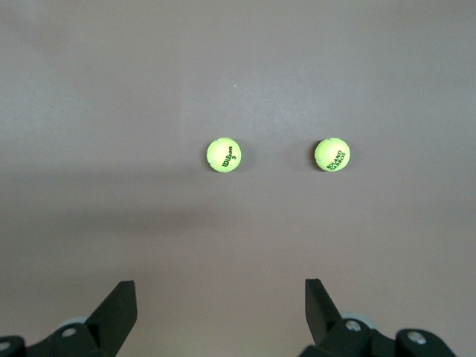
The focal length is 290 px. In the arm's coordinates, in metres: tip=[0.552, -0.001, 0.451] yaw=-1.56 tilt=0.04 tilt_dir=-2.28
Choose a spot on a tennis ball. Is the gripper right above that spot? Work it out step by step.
Tennis ball: pixel (224, 152)
Where the gripper would land: (226, 177)
Gap right in the image: about -0.002 m
Gap up in the image: about 0.056 m
Image right, in the arm's axes = (cos(yaw), sin(yaw)) = (cos(-1.56), sin(-1.56)) = (0.011, -1.000)
Image up, in the arm's axes = (-sin(yaw), cos(yaw)) = (1.000, 0.011)
Move = gap right * image right + gap up * image up = -0.002 * (0.011, -1.000) + 0.056 * (1.000, 0.011) = (0.056, 0.003) m
Target = tip + move = (0.552, -0.001) + (0.056, 0.003) = (0.608, 0.002) m
Length of the move = sqrt(0.056^2 + 0.003^2) = 0.056 m
Lined up (within 0.02 m)? 0.056 >= 0.02, so no
